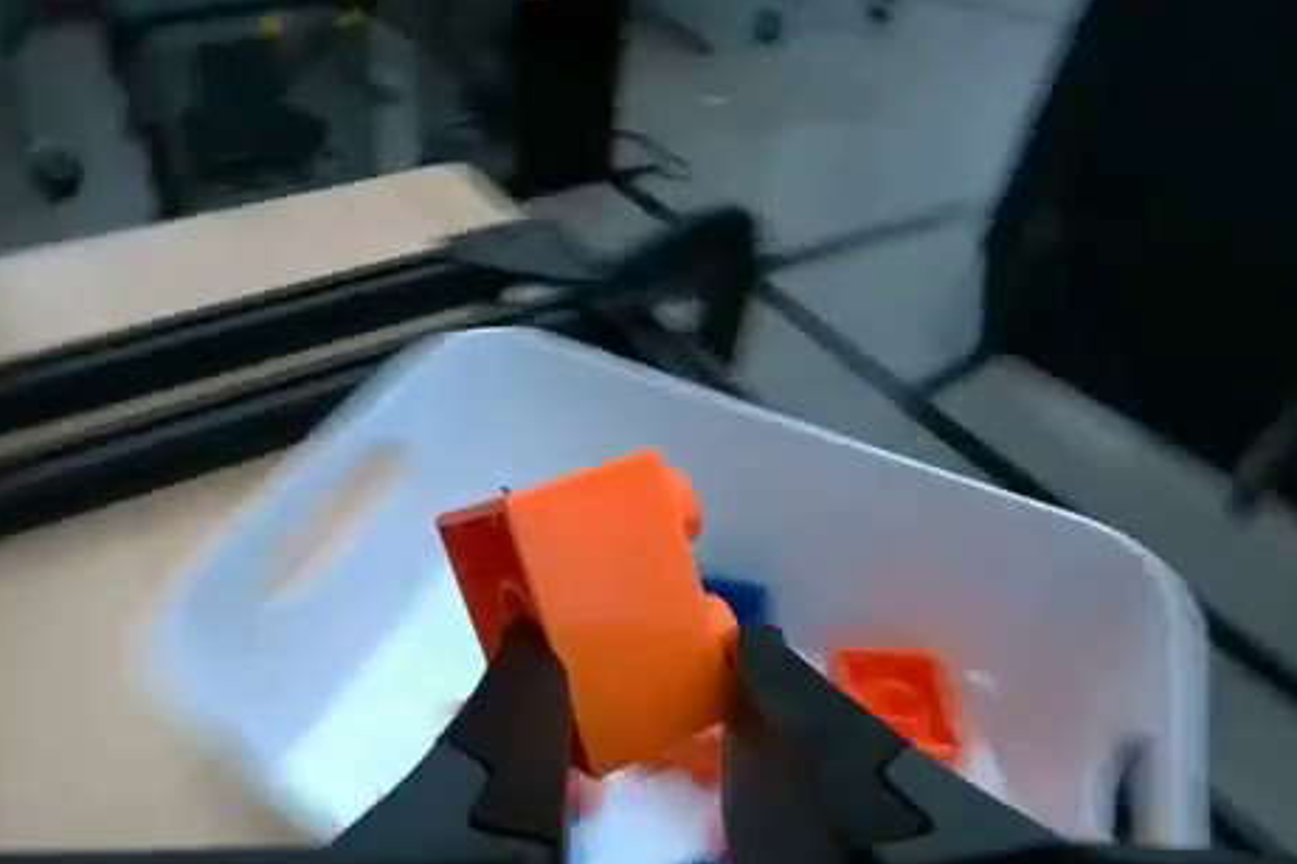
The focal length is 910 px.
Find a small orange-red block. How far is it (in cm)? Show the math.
Location: (614, 592)
Endpoints: (555, 482), (651, 755)
Span in the image = sqrt((651 - 555)^2 + (755 - 482)^2) = 289 px
Physical span ≈ 3.0 cm
Distance = focal length * physical span / span in the image = 910 * 3.0 / 289 = 9.4 cm
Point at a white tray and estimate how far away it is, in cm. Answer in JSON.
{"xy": [1008, 600], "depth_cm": 23.7}
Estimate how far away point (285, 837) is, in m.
0.24
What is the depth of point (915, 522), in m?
0.24
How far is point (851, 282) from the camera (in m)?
2.09
